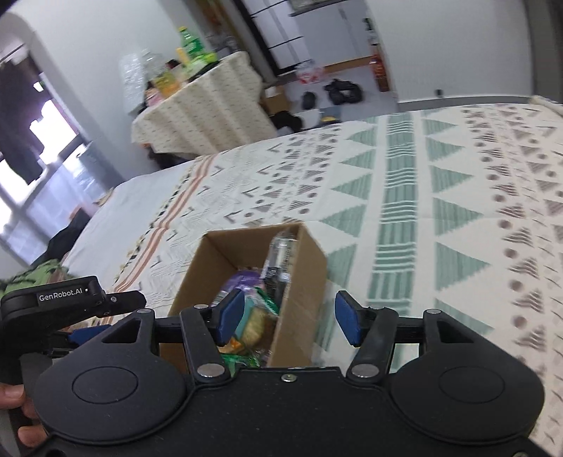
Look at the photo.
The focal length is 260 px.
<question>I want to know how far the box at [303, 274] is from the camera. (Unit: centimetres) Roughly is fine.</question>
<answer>Estimated at 26 cm.</answer>
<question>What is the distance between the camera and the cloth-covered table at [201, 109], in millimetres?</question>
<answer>About 829 mm from the camera.</answer>
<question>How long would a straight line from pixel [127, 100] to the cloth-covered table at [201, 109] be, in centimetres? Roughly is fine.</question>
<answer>Just about 105 cm.</answer>
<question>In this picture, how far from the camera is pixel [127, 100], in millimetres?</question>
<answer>Approximately 1373 mm.</answer>
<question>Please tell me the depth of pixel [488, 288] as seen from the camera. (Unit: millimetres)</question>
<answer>Roughly 225 mm.</answer>
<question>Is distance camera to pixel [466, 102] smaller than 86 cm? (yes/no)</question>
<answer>No</answer>
